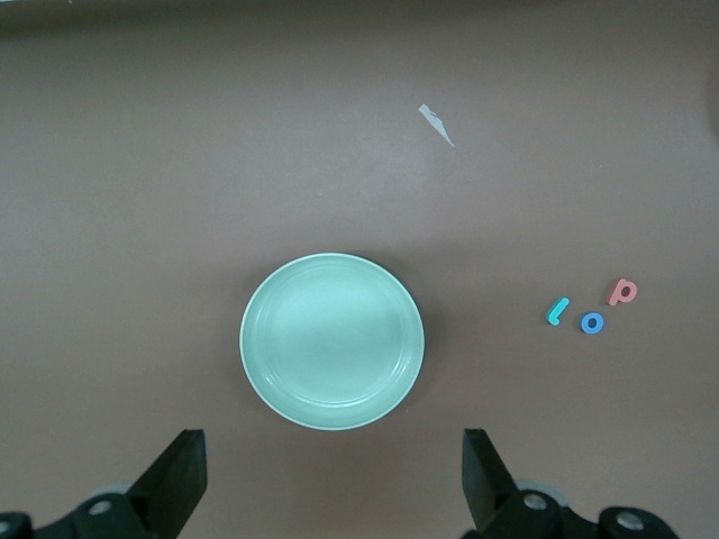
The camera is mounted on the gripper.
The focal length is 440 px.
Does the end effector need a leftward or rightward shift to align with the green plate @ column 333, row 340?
left

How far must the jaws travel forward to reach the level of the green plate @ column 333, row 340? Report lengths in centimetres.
roughly 32 centimetres

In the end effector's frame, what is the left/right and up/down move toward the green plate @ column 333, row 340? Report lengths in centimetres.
2 centimetres left; 4 centimetres down

